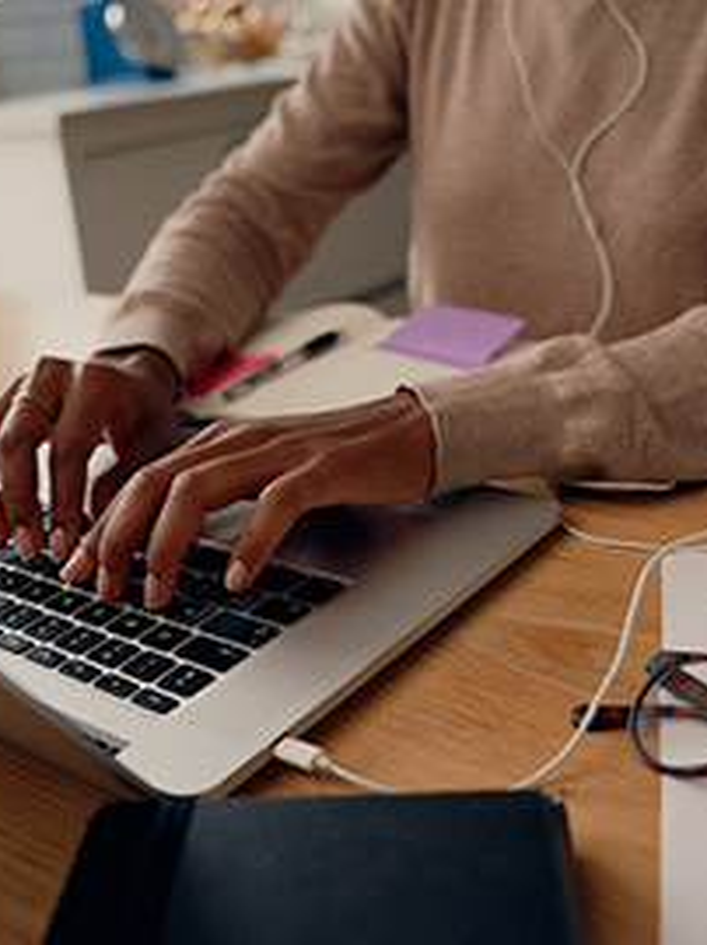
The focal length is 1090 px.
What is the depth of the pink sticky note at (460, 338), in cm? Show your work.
Edge pixels: (380, 345), (524, 322)
True size parallel to the image plane ≈ 12.6 cm
Apparent size = √((524 - 380)² + (345 - 322)²) = 146 px
Depth = focal length · true size / apparent size = 1090 · 12.6 / 146 = 94.1 cm
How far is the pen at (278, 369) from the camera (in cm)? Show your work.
Edge pixels: (220, 398), (341, 333)
True size parallel to the image plane ≈ 11.6 cm
Apparent size = √((341 - 220)² + (398 - 333)²) = 137 px
Depth = focal length · true size / apparent size = 1090 · 11.6 / 137 = 92.3 cm
